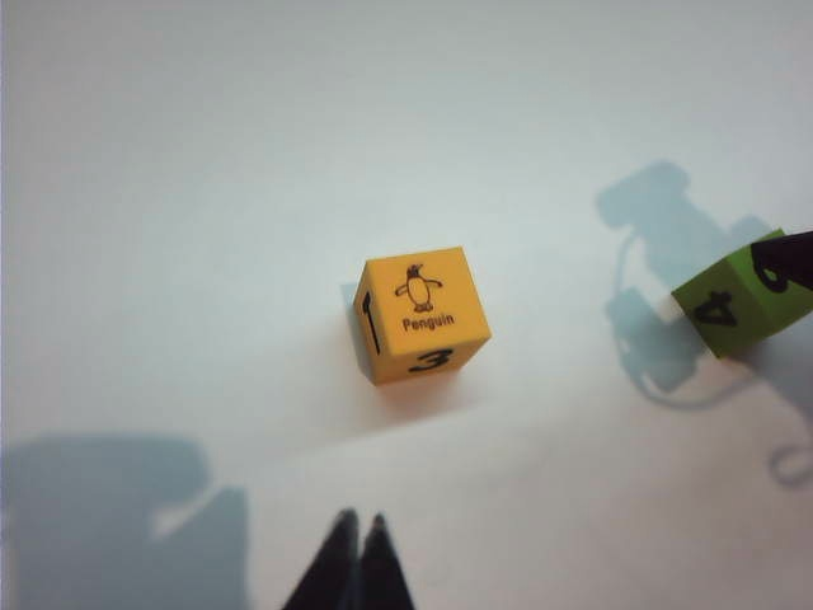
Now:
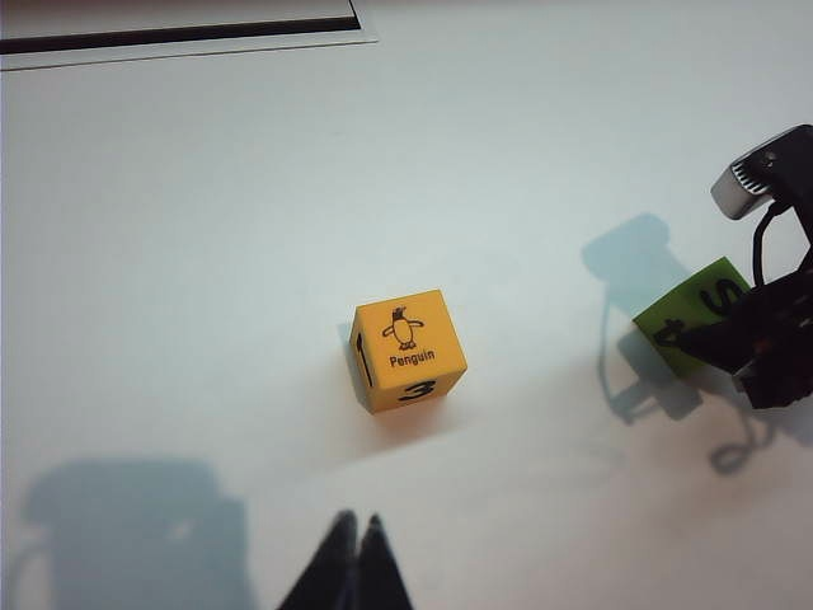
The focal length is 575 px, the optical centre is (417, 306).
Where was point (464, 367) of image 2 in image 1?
[487, 336]
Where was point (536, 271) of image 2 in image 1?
[564, 235]
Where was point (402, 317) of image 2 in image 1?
[417, 275]
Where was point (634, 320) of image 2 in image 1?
[673, 293]
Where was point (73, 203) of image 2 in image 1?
[41, 134]
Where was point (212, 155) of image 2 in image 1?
[203, 89]
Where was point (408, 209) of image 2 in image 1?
[423, 160]
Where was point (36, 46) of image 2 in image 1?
out of view
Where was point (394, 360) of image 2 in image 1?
[407, 323]
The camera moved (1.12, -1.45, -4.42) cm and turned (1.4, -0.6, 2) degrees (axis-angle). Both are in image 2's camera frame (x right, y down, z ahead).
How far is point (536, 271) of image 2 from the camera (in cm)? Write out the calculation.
Same point in image 1: (564, 235)
Lens distortion: small
With the camera's turn undone = (564, 235) rotated by (-1.4, 0.6, -2) degrees = (568, 244)
Parallax in x = 568 - 536 = 32 px
Pixels from centre = 568 - 417 = 151 px
Depth = (focal length · move right - pixels from centre · move ahead) / parallax = (575 · 1.12 - 151 · (-4.42)) / 32 = (644 - (-667.42)) / 32 = 1311.42 / 32 = 41.0 cm
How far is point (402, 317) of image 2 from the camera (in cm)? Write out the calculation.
Same point in image 1: (417, 275)
Lens distortion: small
With the camera's turn undone = (417, 275) rotated by (-1.4, 0.6, -2) degrees = (422, 289)
Parallax in y = 289 - 317 = -28 px
Pixels from centre = 289 - 306 = -17 px
Depth = (focal length · move down - pixels from centre · move ahead) / parallax = (575 · (-1.45) - (-17) · (-4.42)) / (-28) = (-833.75 - 75.14) / (-28) = -908.89 / (-28) = 32.5 cm
